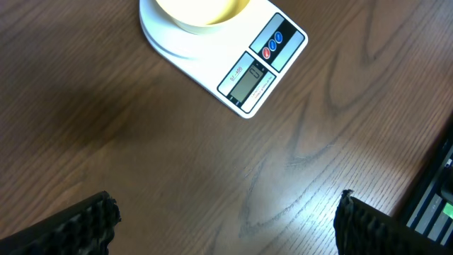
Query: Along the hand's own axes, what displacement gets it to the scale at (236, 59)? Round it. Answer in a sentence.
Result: Measured from the fingertips in the gripper frame, the scale at (236, 59) lies 1 centimetre to the right, 2 centimetres up and 24 centimetres forward.
